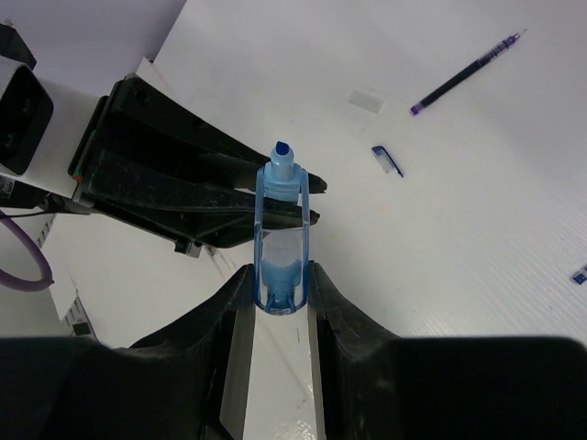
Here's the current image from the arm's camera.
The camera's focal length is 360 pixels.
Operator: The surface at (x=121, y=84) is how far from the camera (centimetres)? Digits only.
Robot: 19.4
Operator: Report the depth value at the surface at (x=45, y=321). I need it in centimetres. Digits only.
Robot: 93.1
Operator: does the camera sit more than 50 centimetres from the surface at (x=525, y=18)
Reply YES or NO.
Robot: NO
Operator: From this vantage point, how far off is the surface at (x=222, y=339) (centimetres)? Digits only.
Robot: 7.9
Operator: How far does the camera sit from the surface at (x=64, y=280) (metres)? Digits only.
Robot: 0.836
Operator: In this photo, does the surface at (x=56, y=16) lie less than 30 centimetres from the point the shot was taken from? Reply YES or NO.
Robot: NO
